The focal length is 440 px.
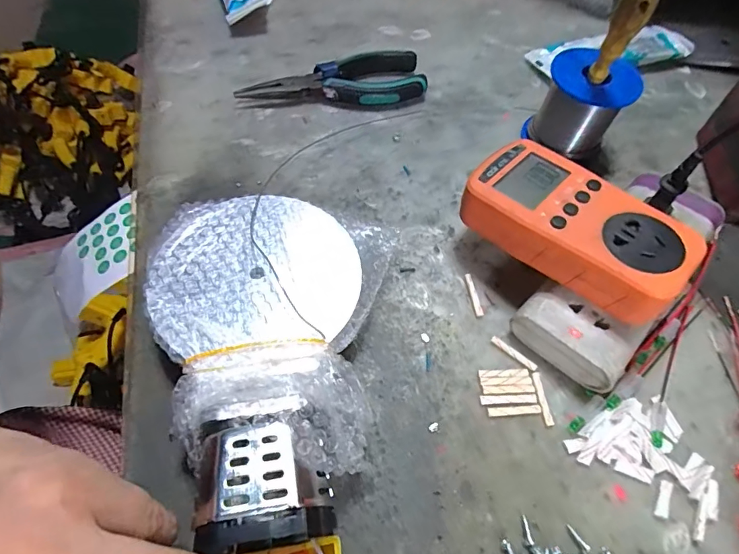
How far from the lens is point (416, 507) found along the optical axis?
21.9 centimetres

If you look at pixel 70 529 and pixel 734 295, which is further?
pixel 734 295

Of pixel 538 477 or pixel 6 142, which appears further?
pixel 6 142

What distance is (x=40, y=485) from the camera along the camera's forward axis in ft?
0.443

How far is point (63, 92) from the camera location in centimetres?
119.4

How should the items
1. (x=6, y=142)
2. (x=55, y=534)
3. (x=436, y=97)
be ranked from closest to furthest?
(x=55, y=534) < (x=436, y=97) < (x=6, y=142)

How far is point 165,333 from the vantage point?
22.2 centimetres

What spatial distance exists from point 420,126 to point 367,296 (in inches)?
7.48

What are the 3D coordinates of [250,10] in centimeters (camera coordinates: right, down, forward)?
(-11.3, -25.2, 41.2)

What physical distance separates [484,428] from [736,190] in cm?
26.2

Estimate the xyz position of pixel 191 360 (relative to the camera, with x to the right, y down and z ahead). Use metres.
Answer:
(-0.088, 0.041, 0.217)

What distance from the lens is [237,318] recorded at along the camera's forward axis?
0.228m

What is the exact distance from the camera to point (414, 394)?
25.0cm

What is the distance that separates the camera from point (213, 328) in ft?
0.740

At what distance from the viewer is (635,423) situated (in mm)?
244

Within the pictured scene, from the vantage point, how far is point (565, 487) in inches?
9.03

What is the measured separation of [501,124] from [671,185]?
0.488 ft

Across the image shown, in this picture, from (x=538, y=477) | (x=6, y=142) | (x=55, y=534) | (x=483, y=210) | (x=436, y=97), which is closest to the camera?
(x=55, y=534)

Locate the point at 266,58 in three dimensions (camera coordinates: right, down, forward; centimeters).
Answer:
(-9.5, -20.4, 40.6)

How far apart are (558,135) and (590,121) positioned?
2.4cm

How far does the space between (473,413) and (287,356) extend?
110 millimetres

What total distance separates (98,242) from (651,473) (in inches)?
14.60

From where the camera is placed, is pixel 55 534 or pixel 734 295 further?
pixel 734 295
